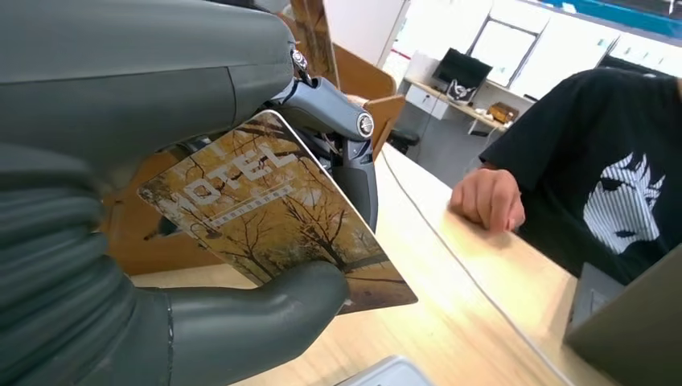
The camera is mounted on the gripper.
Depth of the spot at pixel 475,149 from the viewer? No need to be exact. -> 257 cm.
